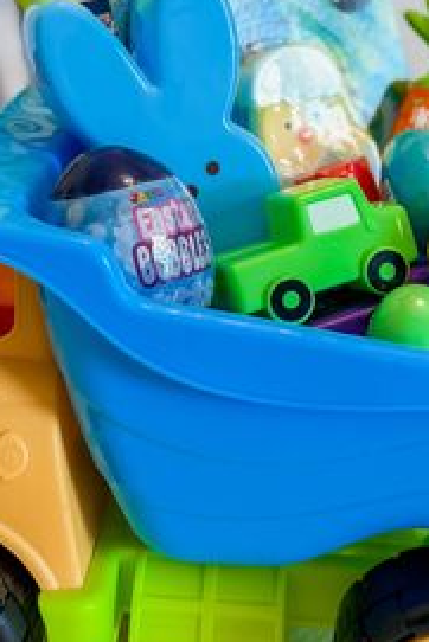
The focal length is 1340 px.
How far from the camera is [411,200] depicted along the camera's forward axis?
523 mm

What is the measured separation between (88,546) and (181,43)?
0.61 feet

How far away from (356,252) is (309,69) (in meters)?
0.12

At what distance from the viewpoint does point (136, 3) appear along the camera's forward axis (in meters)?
0.50

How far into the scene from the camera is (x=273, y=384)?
0.43 m

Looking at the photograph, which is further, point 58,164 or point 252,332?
point 58,164

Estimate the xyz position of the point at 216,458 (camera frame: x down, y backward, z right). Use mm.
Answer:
(46, -451, 1)

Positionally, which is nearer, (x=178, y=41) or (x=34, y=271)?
(x=34, y=271)

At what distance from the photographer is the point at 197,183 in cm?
51

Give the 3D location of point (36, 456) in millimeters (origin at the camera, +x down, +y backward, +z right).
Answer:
(46, -459, -61)

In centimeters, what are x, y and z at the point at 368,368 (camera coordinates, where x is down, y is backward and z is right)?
(1, -42, 5)

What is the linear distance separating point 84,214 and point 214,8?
0.10 meters

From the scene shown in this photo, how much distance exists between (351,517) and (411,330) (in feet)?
0.22

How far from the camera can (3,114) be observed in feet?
1.75

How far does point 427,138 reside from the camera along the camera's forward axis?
0.53m

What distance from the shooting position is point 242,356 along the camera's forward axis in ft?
1.40

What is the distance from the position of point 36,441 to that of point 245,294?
0.29 feet

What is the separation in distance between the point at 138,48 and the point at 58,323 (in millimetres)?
122

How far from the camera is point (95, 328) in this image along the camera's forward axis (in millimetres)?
421

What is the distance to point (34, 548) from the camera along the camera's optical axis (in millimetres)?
467
